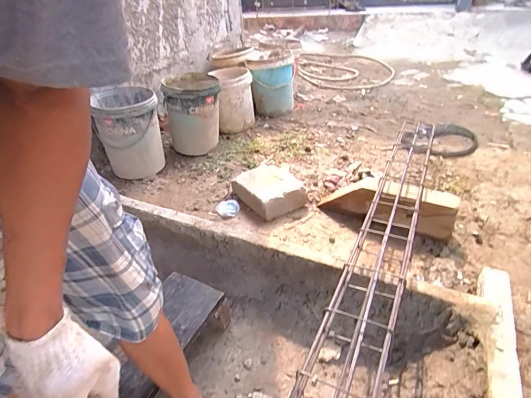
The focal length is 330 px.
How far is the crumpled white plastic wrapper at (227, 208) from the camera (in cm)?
138.0
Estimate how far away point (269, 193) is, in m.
1.327
